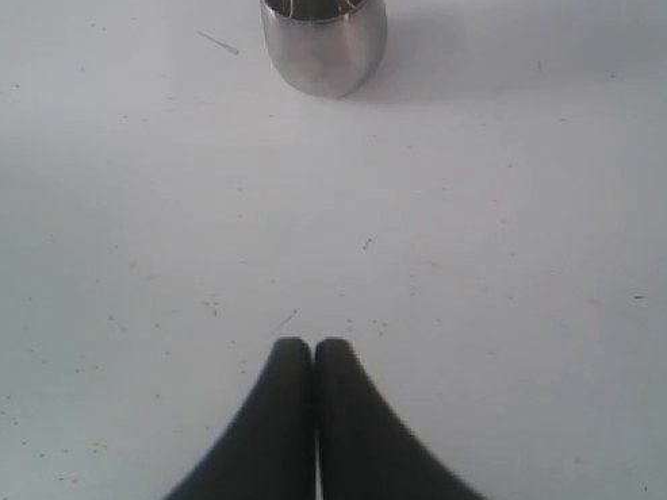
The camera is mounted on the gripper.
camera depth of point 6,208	0.412 meters
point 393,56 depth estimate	0.436 meters
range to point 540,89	0.414 meters
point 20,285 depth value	0.387 meters
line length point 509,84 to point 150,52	0.243 meters
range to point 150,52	0.458 meters
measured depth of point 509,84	0.418 meters
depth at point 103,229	0.399 meters
